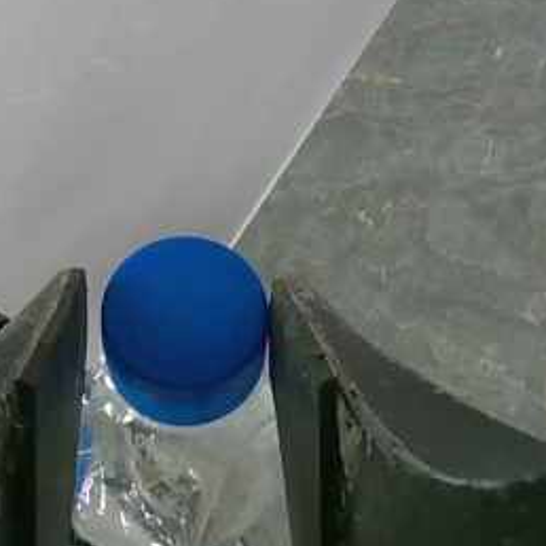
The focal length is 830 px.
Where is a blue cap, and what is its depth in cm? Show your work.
Location: (185, 301)
Endpoints: (185, 238), (185, 424)
Size in pixels = 424 − 238 = 186 px
Real size ≈ 3.2 cm
Depth = focal length × real size / size in pixels = 830 × 3.2 / 186 = 14.3 cm
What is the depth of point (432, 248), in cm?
54.4
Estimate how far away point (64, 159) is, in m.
0.74
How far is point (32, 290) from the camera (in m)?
0.78
